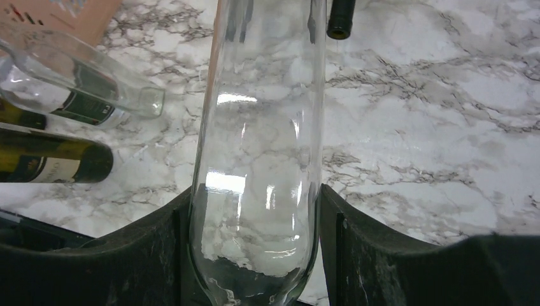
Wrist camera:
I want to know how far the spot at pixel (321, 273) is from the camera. About 378 mm from the camera.
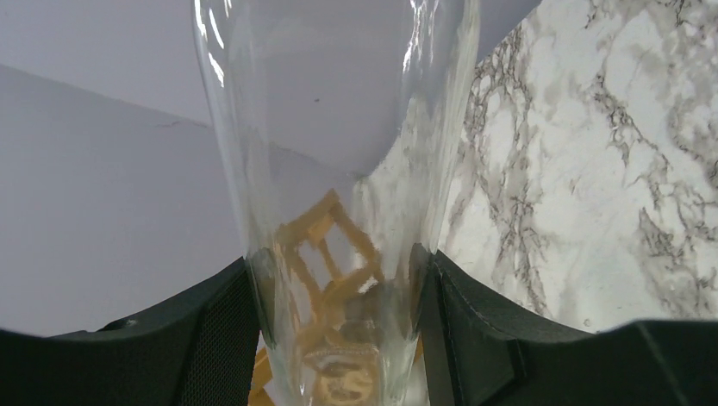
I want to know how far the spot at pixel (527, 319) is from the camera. About 78 mm from the camera.
